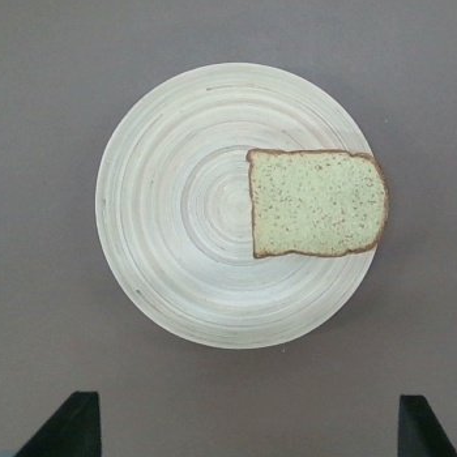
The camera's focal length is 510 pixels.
Input: Consider the plate located at 173,197. Is the bread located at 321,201 to its right or its left in the image?
Output: right
Input: Is the bread narrow enough for the robot's fingers, which open to 30 centimeters? Return a boolean.
Output: true
